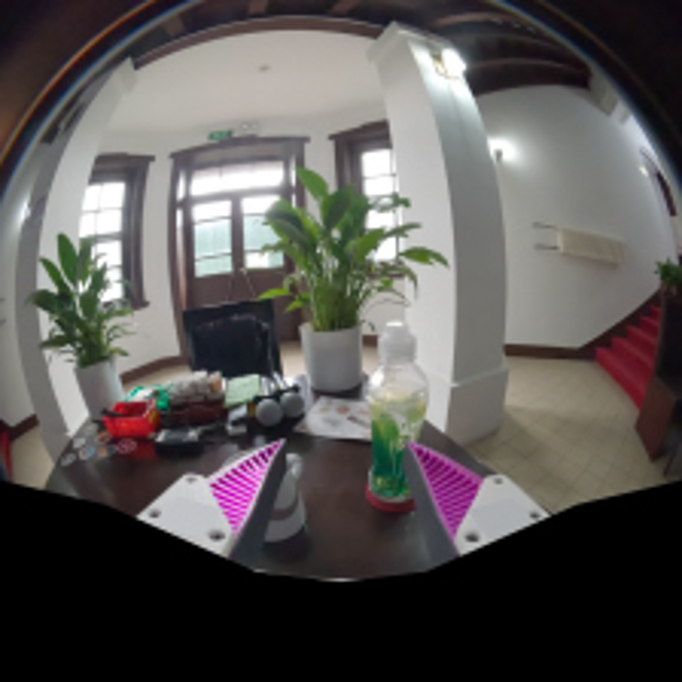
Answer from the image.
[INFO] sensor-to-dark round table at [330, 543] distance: 0.25 metres
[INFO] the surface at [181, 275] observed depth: 3.07 metres
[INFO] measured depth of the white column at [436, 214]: 1.11 metres
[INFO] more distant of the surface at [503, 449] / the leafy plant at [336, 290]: the surface at [503, 449]
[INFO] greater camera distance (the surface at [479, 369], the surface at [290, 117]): the surface at [290, 117]
